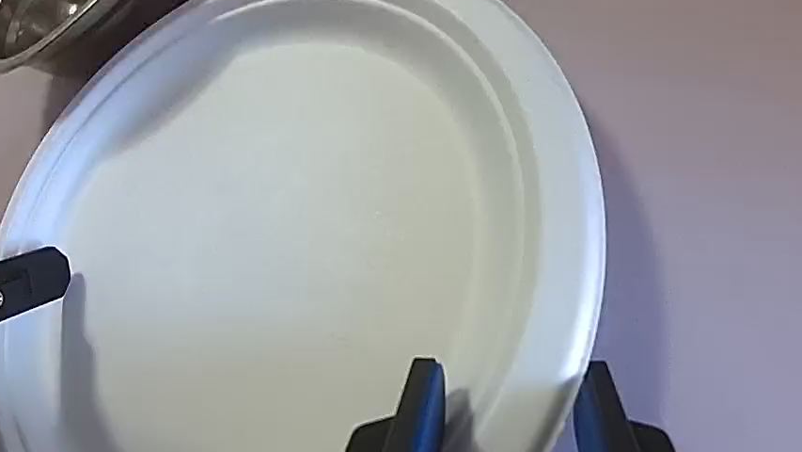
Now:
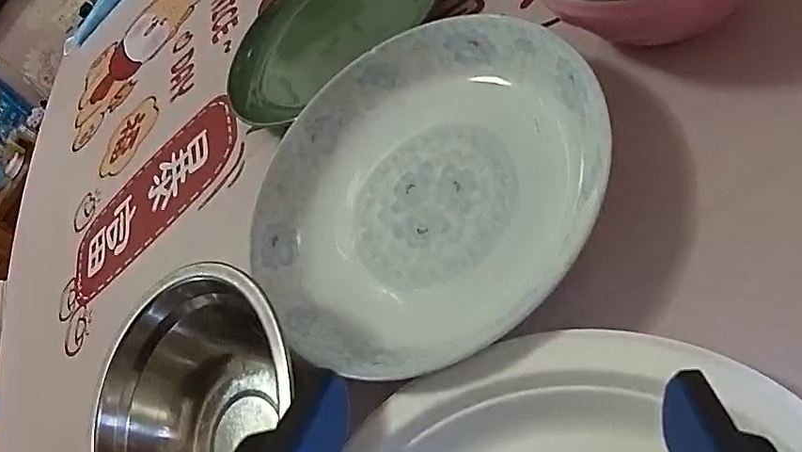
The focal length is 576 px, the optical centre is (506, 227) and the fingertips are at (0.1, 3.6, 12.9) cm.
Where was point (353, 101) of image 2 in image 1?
out of view
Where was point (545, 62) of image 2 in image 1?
out of view
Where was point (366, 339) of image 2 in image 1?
out of view
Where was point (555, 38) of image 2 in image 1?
out of view
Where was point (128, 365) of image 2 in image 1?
out of view
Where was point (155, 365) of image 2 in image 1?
out of view
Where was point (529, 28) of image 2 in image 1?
out of view
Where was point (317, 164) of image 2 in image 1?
out of view
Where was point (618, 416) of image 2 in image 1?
[411, 50]
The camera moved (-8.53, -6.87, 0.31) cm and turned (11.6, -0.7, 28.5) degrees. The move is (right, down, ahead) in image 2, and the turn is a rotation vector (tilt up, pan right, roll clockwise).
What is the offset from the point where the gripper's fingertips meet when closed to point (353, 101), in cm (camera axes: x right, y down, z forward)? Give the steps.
Same point in image 1: out of view, so can't triangulate
Estimated depth ≈ 29.1 cm
Right of the camera ≈ -8.1 cm
Down from the camera ≈ -6.6 cm
From the fingertips = (right, down, depth) − fingertips = (-8.1, -6.6, 29.1) − (0.1, 3.6, 12.9) = (-8.2, -10.2, 16.2) cm
Would closing now pinch that exact spot? no
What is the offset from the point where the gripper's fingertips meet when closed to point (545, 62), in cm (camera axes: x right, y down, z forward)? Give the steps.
Same point in image 1: out of view, so can't triangulate
Estimated depth ≈ 24.7 cm
Right of the camera ≈ 1.7 cm
Down from the camera ≈ -7.3 cm
From the fingertips = (right, down, depth) − fingertips = (1.7, -7.3, 24.7) − (0.1, 3.6, 12.9) = (1.6, -10.9, 11.8) cm
Would closing now pinch that exact spot? no
